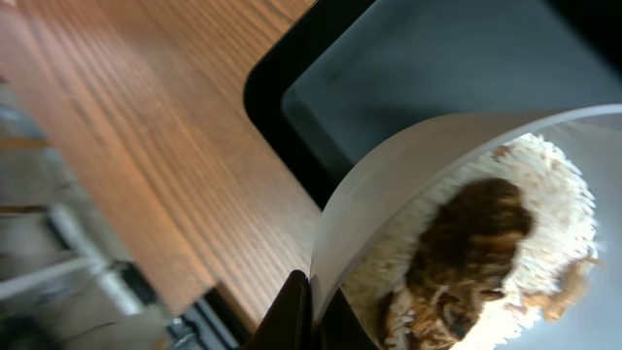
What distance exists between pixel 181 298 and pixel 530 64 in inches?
13.02

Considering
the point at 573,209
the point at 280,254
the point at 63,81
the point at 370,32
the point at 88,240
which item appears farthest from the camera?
the point at 88,240

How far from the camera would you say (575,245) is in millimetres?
100

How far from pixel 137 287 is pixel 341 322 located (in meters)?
1.739

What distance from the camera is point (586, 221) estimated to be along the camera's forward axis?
3.91 inches

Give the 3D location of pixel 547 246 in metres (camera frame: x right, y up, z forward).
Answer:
(0.076, -0.023, 0.101)

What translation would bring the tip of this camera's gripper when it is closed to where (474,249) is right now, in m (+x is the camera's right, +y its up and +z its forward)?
(0.054, 0.010, 0.007)

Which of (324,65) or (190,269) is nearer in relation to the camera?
(324,65)

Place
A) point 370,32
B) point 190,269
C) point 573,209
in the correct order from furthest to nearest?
1. point 190,269
2. point 370,32
3. point 573,209

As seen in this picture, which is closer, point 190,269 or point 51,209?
point 190,269

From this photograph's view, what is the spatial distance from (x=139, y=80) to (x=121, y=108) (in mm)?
34

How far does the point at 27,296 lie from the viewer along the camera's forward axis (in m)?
1.743

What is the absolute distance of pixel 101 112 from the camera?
30.6 centimetres

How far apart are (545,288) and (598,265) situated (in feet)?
0.058

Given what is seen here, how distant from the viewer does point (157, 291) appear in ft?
0.996

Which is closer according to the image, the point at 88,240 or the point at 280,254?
the point at 280,254

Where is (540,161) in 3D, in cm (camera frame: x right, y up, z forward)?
(7.1, 0.4, 9.7)

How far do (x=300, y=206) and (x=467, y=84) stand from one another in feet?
0.473

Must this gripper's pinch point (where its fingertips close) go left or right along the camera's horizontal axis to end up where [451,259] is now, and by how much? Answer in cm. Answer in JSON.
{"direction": "right", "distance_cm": 4.7}

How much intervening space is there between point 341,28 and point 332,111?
0.056m

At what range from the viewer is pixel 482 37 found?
0.638 feet

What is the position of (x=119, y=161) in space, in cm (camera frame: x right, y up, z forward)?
(-18.7, 1.4, 30.5)

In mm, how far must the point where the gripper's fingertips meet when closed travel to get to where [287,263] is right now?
167

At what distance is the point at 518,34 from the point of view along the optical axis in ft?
0.618

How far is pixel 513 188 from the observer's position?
10.0cm

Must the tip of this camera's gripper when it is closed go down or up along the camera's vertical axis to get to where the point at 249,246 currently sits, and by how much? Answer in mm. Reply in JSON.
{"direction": "down", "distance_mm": 26}

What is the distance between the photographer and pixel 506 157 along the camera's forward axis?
0.097 metres
